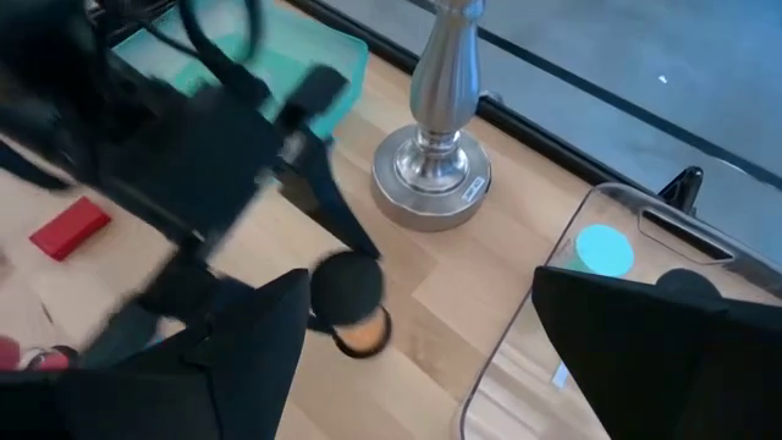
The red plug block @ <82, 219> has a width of 3.7 centimeters.
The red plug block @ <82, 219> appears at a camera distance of 40.3 centimeters.
